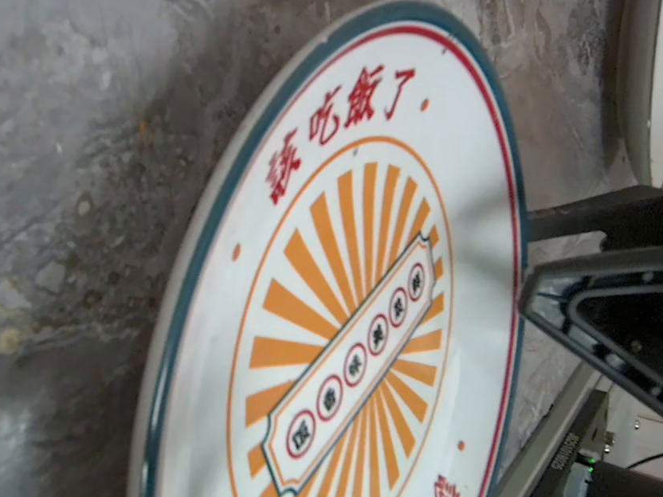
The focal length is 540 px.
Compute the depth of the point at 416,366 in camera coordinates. 183 mm.
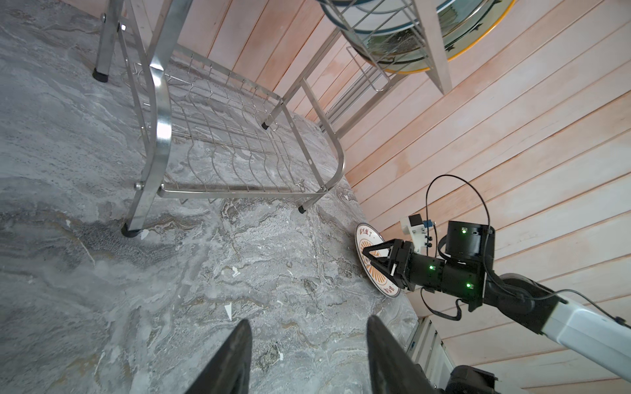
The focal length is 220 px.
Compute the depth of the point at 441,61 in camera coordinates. 234 mm.
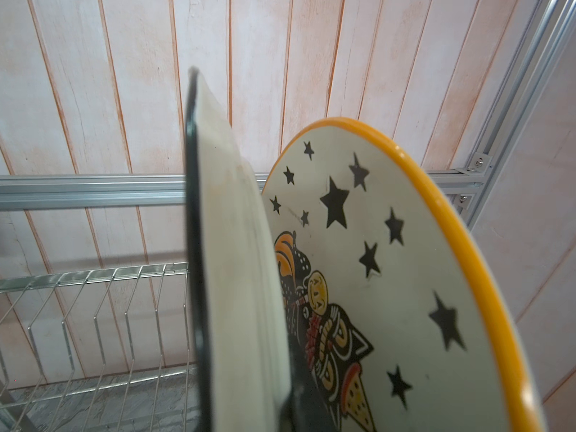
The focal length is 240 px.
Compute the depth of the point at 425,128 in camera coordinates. 422 mm.
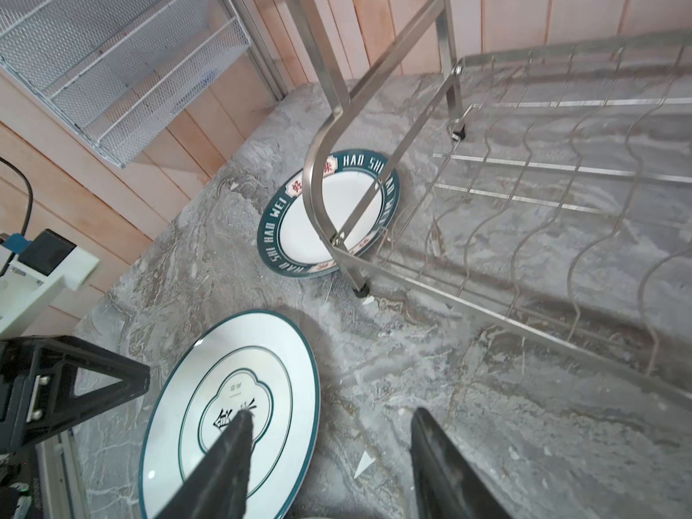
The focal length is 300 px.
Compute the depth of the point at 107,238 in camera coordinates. 582 mm.
